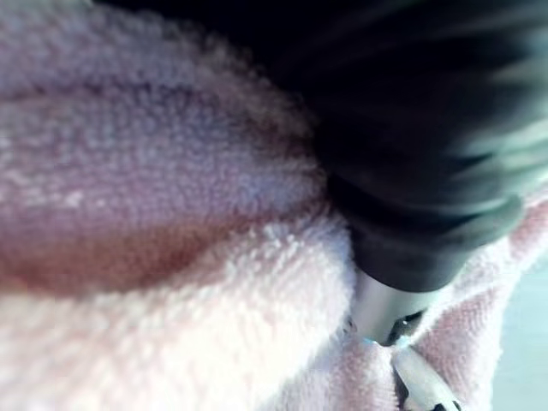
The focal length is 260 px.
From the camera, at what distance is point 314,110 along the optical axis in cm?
7.1

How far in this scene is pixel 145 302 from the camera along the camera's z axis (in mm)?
74

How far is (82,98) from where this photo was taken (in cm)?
7.4

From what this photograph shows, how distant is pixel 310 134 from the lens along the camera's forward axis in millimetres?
81

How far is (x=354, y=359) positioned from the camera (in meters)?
0.101

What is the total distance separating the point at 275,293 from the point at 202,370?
1.20 inches

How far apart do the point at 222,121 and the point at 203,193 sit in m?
0.024

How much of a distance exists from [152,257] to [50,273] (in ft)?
0.079

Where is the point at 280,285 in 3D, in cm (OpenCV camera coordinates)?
(0.0, 2.3, 8.4)

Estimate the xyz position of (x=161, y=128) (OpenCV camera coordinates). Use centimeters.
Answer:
(-3.6, -2.6, 7.8)

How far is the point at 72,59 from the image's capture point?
0.068m

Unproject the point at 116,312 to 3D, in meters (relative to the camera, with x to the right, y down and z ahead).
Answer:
(-0.045, 0.027, 0.072)

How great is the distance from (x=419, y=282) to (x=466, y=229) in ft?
0.065

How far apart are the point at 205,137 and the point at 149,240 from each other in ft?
0.118

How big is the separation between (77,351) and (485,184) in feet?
0.361

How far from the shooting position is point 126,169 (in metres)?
0.074

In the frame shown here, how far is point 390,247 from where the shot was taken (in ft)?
0.244

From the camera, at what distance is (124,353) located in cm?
6.9
